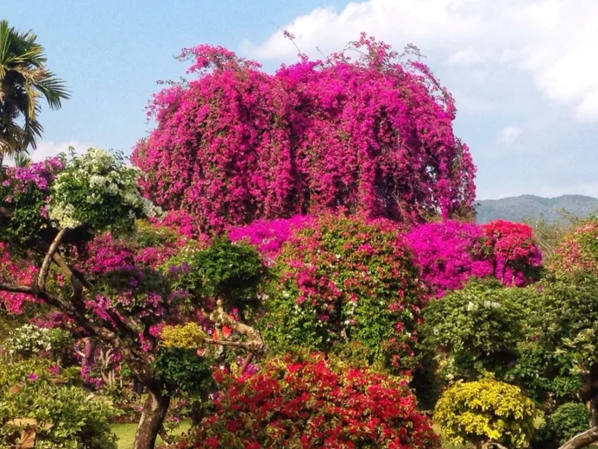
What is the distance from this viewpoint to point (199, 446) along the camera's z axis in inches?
494

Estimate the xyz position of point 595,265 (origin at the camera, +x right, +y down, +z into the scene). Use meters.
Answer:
(2.92, 0.40, 9.48)

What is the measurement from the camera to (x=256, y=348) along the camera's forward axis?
1685cm

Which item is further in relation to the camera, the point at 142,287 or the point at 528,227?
the point at 528,227

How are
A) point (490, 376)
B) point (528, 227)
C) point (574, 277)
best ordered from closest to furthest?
point (574, 277), point (490, 376), point (528, 227)

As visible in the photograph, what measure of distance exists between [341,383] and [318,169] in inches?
705

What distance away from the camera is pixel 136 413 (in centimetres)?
2429

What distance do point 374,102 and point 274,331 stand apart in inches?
502

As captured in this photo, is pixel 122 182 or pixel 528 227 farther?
pixel 528 227

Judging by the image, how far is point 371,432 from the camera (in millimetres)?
12394

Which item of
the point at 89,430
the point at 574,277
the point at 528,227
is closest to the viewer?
the point at 574,277

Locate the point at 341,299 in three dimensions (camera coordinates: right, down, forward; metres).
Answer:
(0.82, 1.45, 19.02)

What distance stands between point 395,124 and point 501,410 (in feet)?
53.4

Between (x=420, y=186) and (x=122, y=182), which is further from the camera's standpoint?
(x=420, y=186)

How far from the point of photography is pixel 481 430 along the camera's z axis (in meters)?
15.2

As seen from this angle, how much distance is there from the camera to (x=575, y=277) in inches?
339

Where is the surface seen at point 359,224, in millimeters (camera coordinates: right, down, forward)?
(1206, 8, 19500)

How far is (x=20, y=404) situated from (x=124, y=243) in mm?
4112

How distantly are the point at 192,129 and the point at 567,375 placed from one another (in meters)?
23.2

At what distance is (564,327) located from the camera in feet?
27.4

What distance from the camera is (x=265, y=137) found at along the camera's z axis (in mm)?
30823

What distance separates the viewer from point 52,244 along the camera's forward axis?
37.4ft

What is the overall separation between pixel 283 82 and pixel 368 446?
20298 mm
